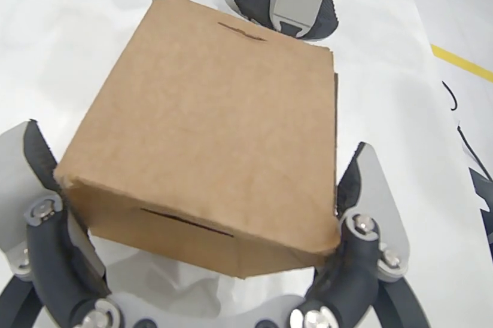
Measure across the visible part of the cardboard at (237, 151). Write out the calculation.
Actual size: about 8.0 cm
Opposite edges: (95, 99), (334, 187)
Apparent size = sqrt((334 - 95)^2 + (187 - 99)^2) = 255 px
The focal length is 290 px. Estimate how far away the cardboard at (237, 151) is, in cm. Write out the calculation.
Distance from the camera = focal length * actual size / apparent size = 290 * 8.0 / 255 = 9.1 cm
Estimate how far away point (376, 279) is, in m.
0.072
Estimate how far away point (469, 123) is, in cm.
131.6
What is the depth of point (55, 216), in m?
0.075
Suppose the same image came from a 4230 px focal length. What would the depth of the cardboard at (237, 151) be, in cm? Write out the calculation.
Distance from the camera = focal length * actual size / apparent size = 4230 * 8.0 / 255 = 132.7 cm
